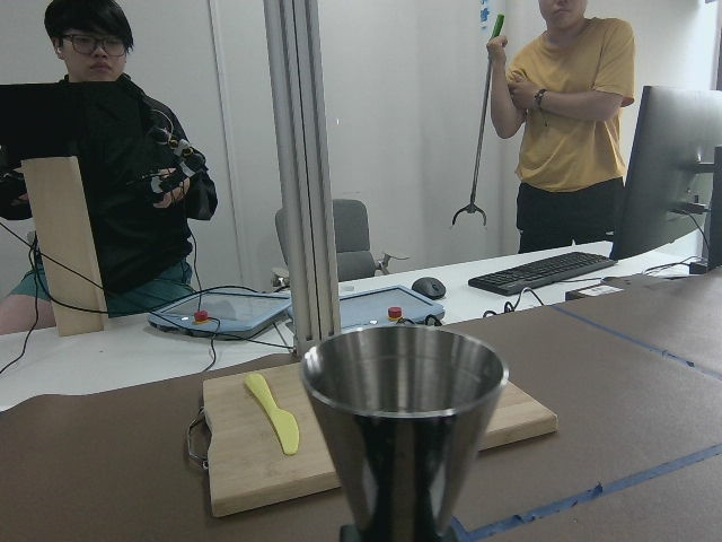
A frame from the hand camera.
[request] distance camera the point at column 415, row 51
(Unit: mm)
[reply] 2703 millimetres
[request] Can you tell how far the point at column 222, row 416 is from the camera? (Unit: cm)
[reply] 55.0 centimetres
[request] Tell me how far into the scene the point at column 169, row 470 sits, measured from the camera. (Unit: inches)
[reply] 19.4 inches
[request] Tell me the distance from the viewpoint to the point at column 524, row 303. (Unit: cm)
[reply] 121.4 centimetres
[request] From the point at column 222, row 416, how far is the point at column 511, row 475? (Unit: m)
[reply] 0.293 metres
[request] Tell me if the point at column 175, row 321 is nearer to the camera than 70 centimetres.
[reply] no
